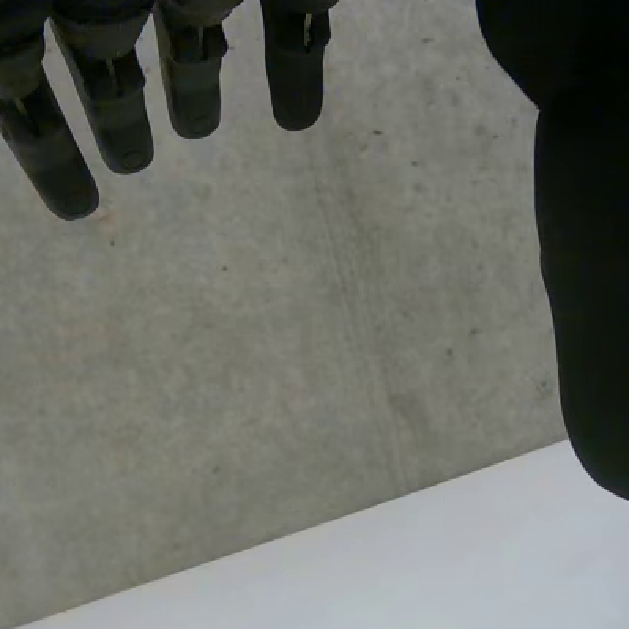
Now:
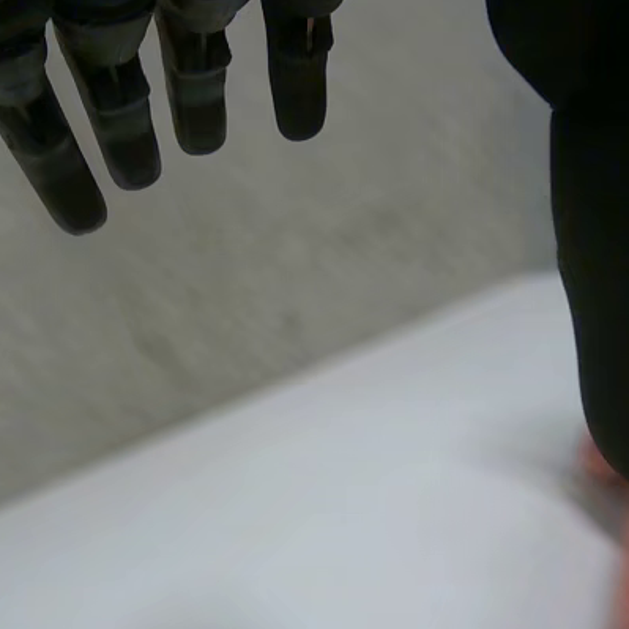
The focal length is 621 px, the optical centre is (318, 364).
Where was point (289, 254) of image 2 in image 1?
[546, 317]
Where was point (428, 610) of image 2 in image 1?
out of view
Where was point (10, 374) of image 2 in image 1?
[274, 420]
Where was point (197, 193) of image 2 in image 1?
[459, 253]
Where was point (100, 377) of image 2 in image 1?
[353, 429]
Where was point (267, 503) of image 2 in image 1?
[542, 587]
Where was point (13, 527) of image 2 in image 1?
[269, 567]
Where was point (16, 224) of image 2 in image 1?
[293, 281]
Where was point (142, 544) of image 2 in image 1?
[407, 610]
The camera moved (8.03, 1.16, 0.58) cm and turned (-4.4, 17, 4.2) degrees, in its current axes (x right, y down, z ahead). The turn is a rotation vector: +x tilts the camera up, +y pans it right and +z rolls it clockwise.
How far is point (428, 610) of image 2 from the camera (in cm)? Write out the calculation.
Same point in image 1: out of view, so can't triangulate
Depth by eye ~ 36.0 cm
